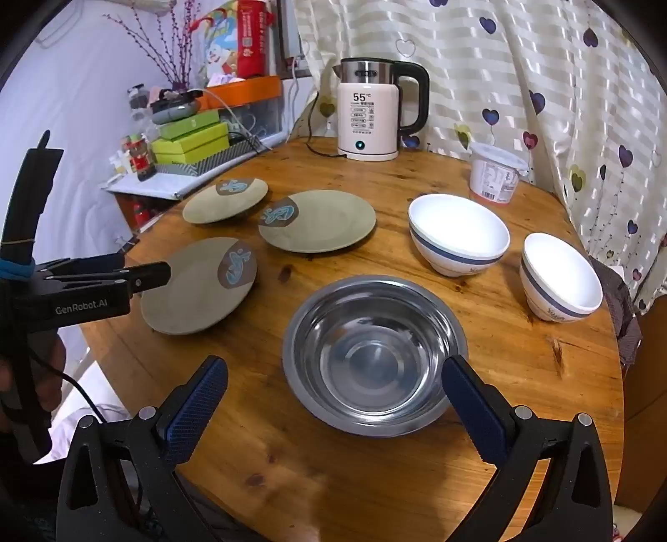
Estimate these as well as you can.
If I'm looking through this camera, how far away is the steel bowl seen at (375, 357)? Roughly is fine. Tell me briefly.
Estimated at 201 mm.
Report the point-to-point distance between the tub seen at (496, 173) and the big bowl seen at (459, 232). Roughly is fine. Tell me briefly.
Around 203 mm.
What is the distance between the steel bowl seen at (375, 357) and the kettle seen at (367, 121), measured point to point? Roughly is fine. Tell me briefly.
Straight line: 469 mm.
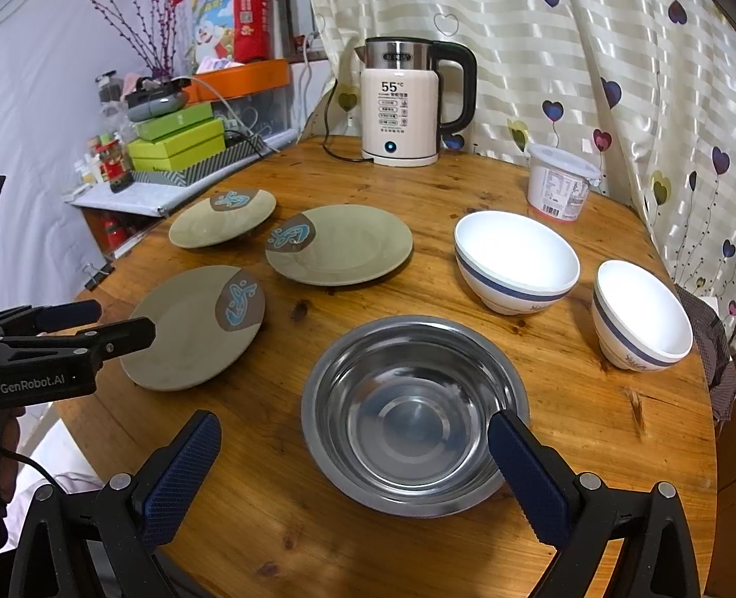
If I'm looking through this camera, how far away is the steel bowl seen at (414, 414)? Roughly is fine. Tell me briefly.
Estimated at 201 mm.
Report the point-to-point distance between the steel bowl seen at (414, 414) and the spot at pixel (183, 336). Roughly is fine. Tell me briefly.
Around 208 mm.
What is the distance between the spot at pixel (472, 310) and the spot at pixel (182, 199), measured point to point? Roughly is fine. Tell me briefly.
Straight line: 553 mm.
